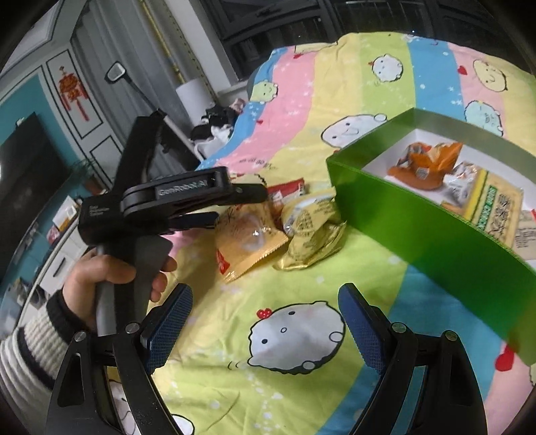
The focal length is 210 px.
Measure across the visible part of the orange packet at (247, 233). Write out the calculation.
Real size ≈ 6.8 cm
Endpoints: (216, 252), (273, 219)
Size in the image = √((273 - 216)² + (252 - 219)²) = 66 px
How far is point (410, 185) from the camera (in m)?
0.20
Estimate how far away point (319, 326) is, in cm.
14.3
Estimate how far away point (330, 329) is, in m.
0.14
